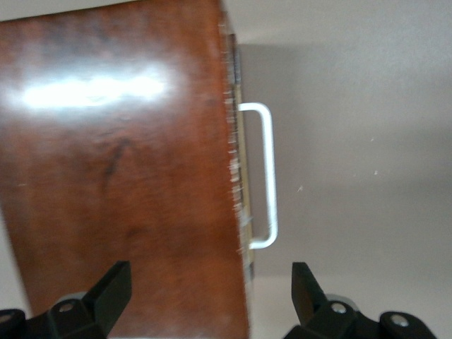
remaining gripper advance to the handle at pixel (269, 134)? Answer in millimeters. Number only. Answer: 290
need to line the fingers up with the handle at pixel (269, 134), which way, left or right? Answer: right
